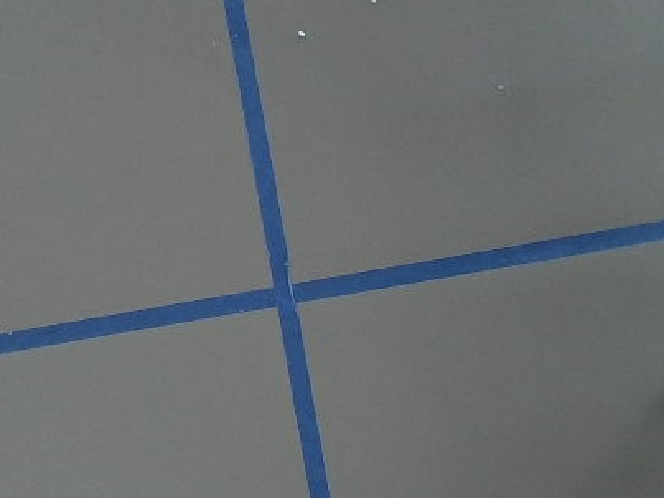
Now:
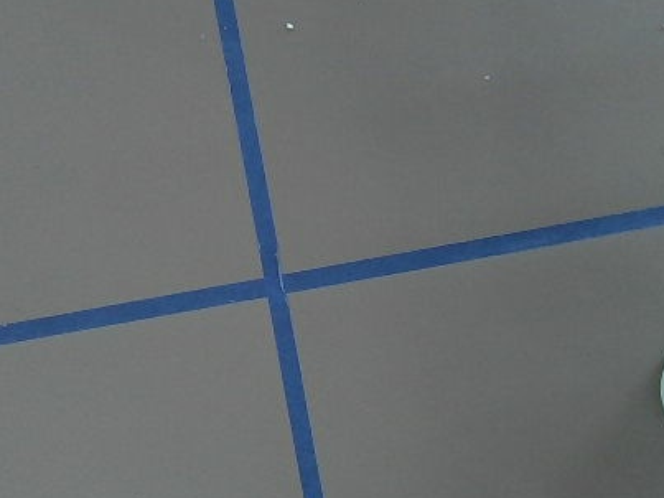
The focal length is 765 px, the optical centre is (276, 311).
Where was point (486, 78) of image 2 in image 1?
[500, 87]
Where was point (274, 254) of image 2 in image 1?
[284, 264]
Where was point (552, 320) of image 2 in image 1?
[566, 333]
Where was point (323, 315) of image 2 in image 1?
[333, 326]
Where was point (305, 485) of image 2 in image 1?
out of view
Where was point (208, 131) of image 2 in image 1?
[218, 138]
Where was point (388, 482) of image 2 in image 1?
[398, 496]
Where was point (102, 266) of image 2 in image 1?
[110, 274]
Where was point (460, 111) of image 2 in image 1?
[473, 120]
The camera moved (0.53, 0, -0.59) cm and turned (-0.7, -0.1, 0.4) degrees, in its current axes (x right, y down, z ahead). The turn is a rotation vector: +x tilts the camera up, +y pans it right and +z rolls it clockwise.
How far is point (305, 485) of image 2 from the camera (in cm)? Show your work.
Same point in image 1: out of view, so can't triangulate
Estimated depth ≈ 39.1 cm
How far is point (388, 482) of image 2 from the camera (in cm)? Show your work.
Same point in image 1: (398, 496)
Lens distortion: small
Corrected for the turn = (398, 496) rotated by (0.7, 0.1, -0.4) degrees = (400, 485)
Disparity in x = 400 − 388 = 12 px
Pixels from centre = 400 − 276 = 124 px
Depth = (focal length × move right − pixels from centre × move ahead) / disparity = (765 × 0.53 − 124 × (-0.59)) / 12 = (405.45 − (-73.16)) / 12 = 478.61 / 12 = 39.9 cm
